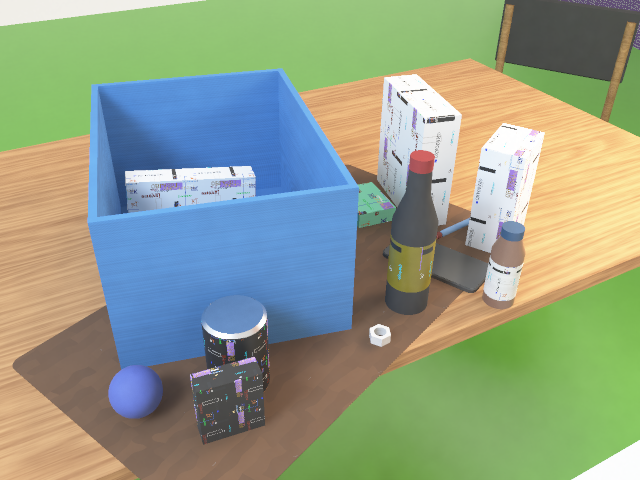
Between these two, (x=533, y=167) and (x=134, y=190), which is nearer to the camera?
(x=134, y=190)

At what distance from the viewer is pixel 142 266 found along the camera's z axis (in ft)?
2.397

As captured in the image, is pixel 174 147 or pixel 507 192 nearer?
pixel 507 192

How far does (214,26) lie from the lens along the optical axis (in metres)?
4.634

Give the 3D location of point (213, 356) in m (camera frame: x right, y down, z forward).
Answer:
(-0.120, 0.131, 0.729)

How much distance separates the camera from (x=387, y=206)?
1.083 metres

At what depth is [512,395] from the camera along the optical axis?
6.017 feet

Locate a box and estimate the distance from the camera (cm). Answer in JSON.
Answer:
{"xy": [228, 399], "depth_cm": 69.4}

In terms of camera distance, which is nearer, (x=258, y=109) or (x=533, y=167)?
(x=533, y=167)

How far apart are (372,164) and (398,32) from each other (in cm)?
358.7

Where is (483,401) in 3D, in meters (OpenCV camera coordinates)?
(0.457, 0.451, 1.815)

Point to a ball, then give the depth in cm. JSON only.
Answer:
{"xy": [135, 391], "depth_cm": 71.3}

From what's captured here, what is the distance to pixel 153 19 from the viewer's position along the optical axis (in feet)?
15.605

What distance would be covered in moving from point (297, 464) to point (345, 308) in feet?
3.033

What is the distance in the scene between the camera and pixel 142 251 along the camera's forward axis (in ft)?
2.361

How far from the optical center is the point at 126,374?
28.47 inches

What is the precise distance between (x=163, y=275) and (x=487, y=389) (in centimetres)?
134.3

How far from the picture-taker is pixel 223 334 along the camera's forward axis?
70.6cm

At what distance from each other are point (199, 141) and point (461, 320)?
0.521m
